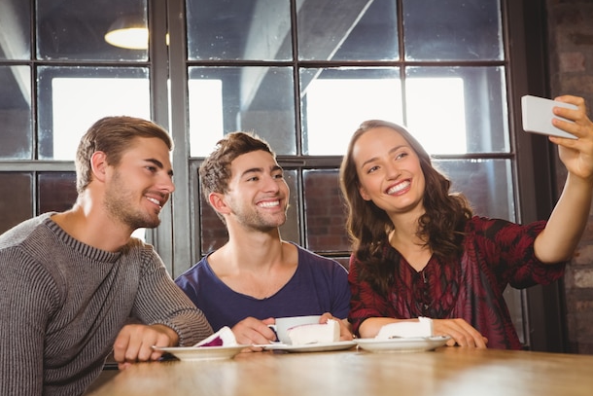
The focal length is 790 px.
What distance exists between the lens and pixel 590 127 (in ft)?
5.49

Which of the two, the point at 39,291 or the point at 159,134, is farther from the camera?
the point at 159,134

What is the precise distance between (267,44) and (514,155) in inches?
44.4

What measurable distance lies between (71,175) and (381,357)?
2006mm

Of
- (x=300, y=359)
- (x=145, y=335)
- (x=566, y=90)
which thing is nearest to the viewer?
(x=300, y=359)

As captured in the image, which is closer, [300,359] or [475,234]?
[300,359]

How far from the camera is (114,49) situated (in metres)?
3.20

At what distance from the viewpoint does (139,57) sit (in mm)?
3210

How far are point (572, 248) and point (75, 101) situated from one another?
2027 millimetres

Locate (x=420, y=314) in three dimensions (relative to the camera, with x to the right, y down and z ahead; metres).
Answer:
(0.35, 0.33, 2.23)

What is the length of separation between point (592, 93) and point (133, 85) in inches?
73.2

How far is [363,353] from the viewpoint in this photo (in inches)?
60.6

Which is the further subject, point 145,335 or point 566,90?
point 566,90

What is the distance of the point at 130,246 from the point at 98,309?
0.24 m

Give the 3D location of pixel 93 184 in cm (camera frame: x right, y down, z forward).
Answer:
(-62, -4, 243)

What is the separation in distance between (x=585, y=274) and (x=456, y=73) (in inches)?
38.9

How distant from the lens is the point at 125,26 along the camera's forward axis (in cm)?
323

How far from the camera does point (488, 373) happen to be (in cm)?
102

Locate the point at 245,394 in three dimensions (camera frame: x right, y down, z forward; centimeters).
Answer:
(-6, 24, 95)

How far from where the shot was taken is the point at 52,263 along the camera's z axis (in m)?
2.06

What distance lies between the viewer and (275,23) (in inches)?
130

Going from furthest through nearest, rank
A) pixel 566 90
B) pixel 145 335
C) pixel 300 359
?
pixel 566 90 > pixel 145 335 > pixel 300 359

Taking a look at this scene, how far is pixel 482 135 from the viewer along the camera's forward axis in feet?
11.0
